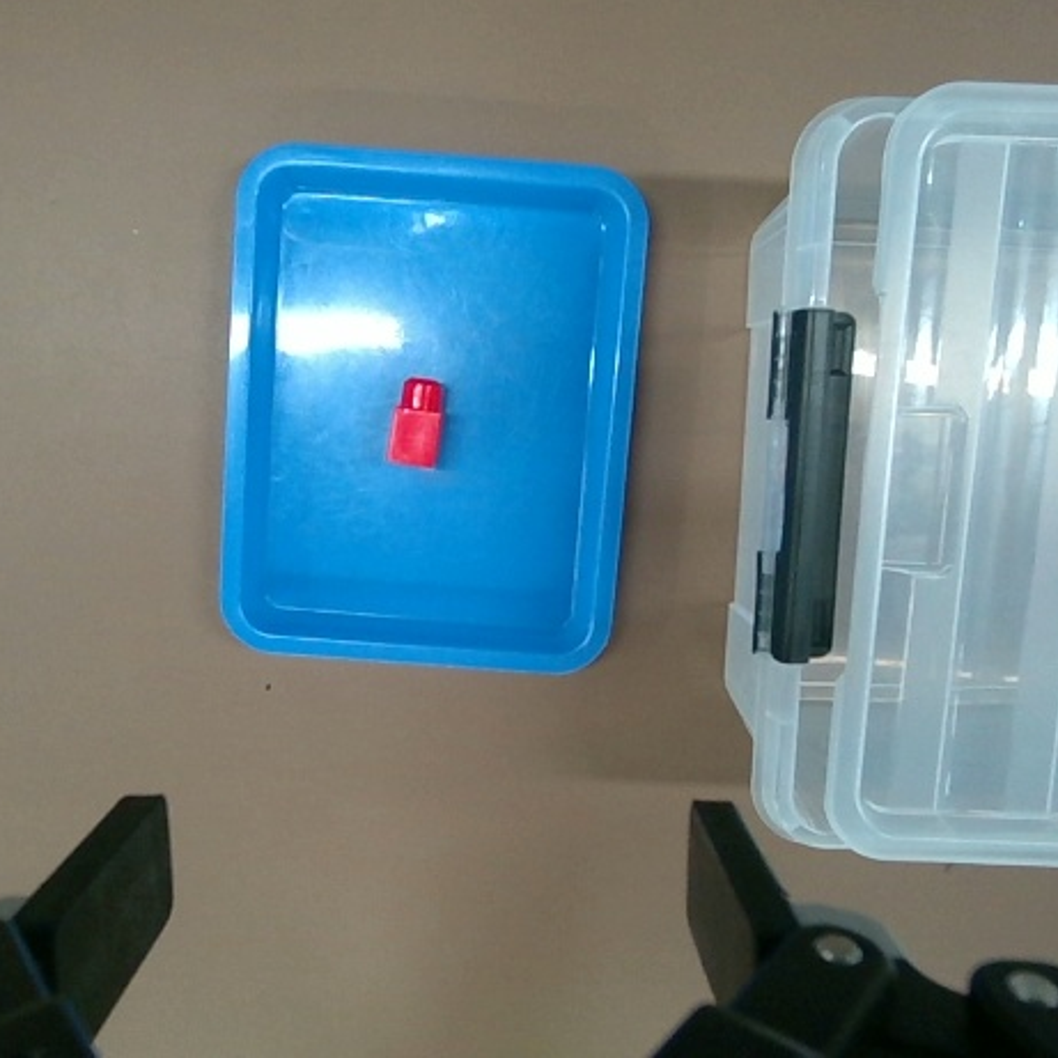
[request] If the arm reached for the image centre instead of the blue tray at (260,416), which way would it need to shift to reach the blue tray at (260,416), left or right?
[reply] left
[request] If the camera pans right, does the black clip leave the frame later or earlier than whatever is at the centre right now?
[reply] later
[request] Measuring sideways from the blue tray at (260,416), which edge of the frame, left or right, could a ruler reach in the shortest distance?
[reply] left
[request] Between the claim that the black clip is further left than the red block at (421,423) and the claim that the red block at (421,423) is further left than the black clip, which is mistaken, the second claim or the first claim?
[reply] the first claim
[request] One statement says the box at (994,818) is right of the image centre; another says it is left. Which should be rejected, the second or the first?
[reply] the second
